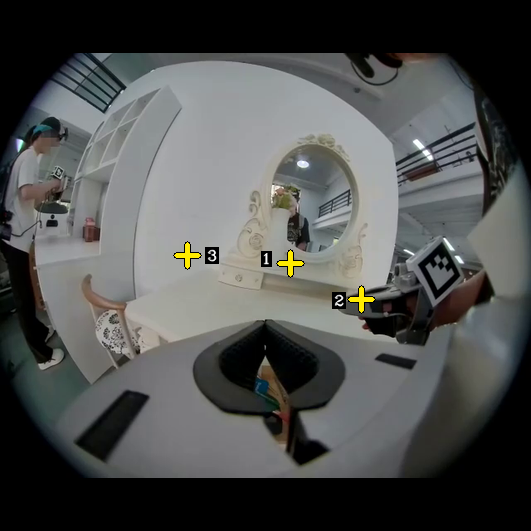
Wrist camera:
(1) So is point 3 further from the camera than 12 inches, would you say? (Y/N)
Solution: Y.
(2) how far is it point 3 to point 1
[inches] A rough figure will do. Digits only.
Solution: 21
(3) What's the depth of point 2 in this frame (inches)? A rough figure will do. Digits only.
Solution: 6
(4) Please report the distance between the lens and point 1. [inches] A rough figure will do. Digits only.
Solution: 23
